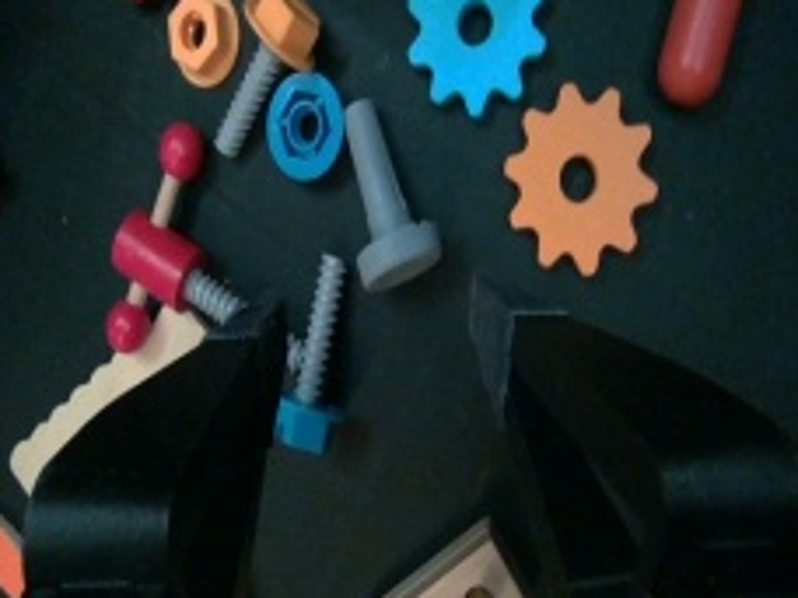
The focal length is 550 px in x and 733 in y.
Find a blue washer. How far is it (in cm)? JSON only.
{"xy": [309, 131], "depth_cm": 23.5}
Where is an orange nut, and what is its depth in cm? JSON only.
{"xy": [204, 36], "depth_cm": 25.5}
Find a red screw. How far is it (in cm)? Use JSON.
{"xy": [155, 253], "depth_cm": 24.2}
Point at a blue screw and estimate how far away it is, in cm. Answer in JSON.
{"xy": [313, 386], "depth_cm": 22.4}
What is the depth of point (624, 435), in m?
0.076
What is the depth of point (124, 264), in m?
0.247
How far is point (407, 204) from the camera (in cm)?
22.8
